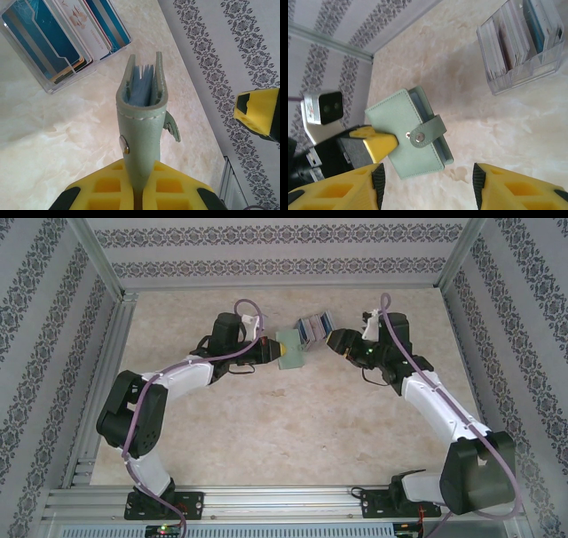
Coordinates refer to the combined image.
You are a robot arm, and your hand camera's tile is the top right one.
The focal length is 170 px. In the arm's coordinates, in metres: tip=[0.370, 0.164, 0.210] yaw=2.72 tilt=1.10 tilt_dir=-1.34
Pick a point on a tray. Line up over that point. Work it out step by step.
Tray: pixel (498, 83)
Where the gripper would land: (549, 167)
Gap right in the picture ≈ -0.031 m
Gap up in the picture ≈ 0.116 m
Picture right, in the arm's axes = (cos(yaw), sin(yaw)) = (cos(2.72), sin(2.72)) = (-0.912, 0.409)
Picture up, in the arm's axes = (-sin(yaw), cos(yaw)) = (-0.409, -0.912)
Move = gap right · picture right + gap up · picture up = -0.031 · (-0.912, 0.409) + 0.116 · (-0.409, -0.912) = (-0.019, -0.118) m
Goal = tip + move = (0.370, 0.164) + (-0.019, -0.118) = (0.351, 0.046) m
Distance to move = √((-0.019)² + (-0.118)²) = 0.120 m
Already lined up (within 0.02 m)? 0.120 ≥ 0.02, so no
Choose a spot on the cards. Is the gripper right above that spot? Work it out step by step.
Cards: pixel (515, 39)
Where the gripper would land: (549, 167)
Gap right in the picture ≈ 0.014 m (as if seen from straight overhead; perspective puts the point's pixel left of the landing spot)
Gap up in the picture ≈ 0.149 m
Picture right, in the arm's axes = (cos(yaw), sin(yaw)) = (cos(2.72), sin(2.72)) = (-0.912, 0.409)
Picture up, in the arm's axes = (-sin(yaw), cos(yaw)) = (-0.409, -0.912)
Move = gap right · picture right + gap up · picture up = 0.014 · (-0.912, 0.409) + 0.149 · (-0.409, -0.912) = (-0.074, -0.130) m
Goal = tip + move = (0.370, 0.164) + (-0.074, -0.130) = (0.296, 0.034) m
Distance to move = √((-0.074)² + (-0.130)²) = 0.150 m
Lined up (within 0.02 m)? 0.150 ≥ 0.02, so no
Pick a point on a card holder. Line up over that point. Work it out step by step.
Card holder: pixel (408, 133)
Where the gripper would land: (549, 167)
Gap right in the picture ≈ -0.096 m
Gap up in the picture ≈ 0.040 m
Picture right, in the arm's axes = (cos(yaw), sin(yaw)) = (cos(2.72), sin(2.72)) = (-0.912, 0.409)
Picture up, in the arm's axes = (-sin(yaw), cos(yaw)) = (-0.409, -0.912)
Move = gap right · picture right + gap up · picture up = -0.096 · (-0.912, 0.409) + 0.040 · (-0.409, -0.912) = (0.071, -0.076) m
Goal = tip + move = (0.370, 0.164) + (0.071, -0.076) = (0.441, 0.088) m
Distance to move = √(0.071² + (-0.076)²) = 0.104 m
Already lined up (within 0.02 m)? 0.104 ≥ 0.02, so no
